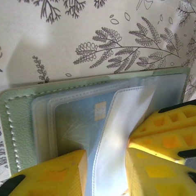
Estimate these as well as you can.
> The card holder at pixel (15, 122), relative to the gripper: left side or right side?
(A) right
(B) left
(B)
> Find the distance between the card holder at pixel (15, 122) and the camera.
(A) 39 mm
(B) 70 mm
(B)
> up/down in my cam frame to face the card holder at pixel (15, 122)
(A) up
(B) down
(A)
